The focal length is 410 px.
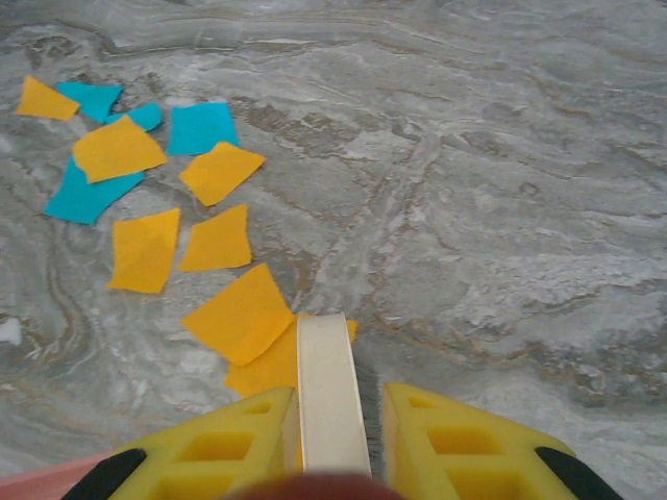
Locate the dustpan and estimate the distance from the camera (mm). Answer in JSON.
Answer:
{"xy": [43, 481], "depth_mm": 222}

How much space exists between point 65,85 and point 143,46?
0.267 feet

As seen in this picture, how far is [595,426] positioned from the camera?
0.745 ft

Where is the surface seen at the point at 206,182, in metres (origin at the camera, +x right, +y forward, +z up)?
(-0.099, 0.316, 0.053)

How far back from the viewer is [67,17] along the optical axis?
0.422 meters

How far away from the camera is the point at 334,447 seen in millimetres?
142

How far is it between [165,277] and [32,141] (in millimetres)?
191

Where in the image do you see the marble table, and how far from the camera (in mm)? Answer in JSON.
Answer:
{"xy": [499, 188], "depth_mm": 302}

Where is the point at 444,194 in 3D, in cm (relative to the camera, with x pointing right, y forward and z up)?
(8.1, 30.2, 4.2)

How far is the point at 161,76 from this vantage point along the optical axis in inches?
14.74

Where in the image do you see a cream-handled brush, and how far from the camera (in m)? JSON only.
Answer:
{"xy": [328, 385], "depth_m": 0.155}

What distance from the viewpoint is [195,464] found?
0.060 meters

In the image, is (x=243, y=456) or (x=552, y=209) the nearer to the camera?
(x=243, y=456)

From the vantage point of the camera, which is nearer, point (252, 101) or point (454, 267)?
point (454, 267)

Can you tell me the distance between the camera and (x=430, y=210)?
296 mm

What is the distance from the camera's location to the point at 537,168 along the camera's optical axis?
0.309 m

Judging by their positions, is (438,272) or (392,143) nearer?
(438,272)

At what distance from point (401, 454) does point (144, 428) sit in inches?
8.72

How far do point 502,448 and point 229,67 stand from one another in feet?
1.286

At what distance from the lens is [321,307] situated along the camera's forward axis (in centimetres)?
26.6

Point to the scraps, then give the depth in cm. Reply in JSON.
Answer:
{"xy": [123, 153], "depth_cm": 33.0}
